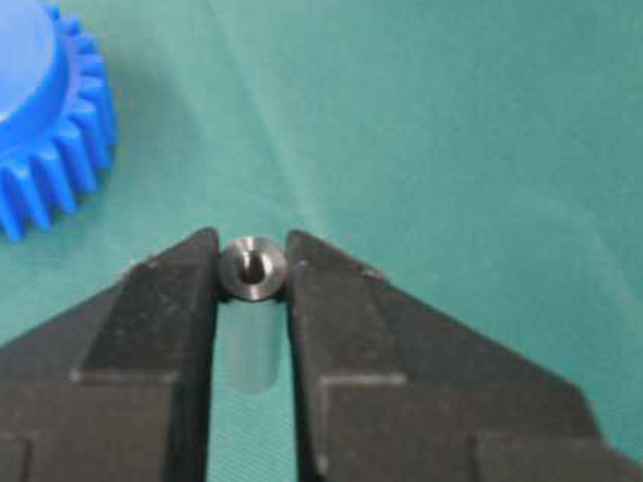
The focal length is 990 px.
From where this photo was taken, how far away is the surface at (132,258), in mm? About 295mm
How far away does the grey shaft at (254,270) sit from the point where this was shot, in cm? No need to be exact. About 14cm
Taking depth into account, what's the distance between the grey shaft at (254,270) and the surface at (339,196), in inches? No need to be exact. About 6in
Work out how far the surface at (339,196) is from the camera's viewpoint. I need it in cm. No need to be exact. About 31cm
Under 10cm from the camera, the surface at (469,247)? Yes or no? No
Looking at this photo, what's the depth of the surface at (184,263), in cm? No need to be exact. About 13cm
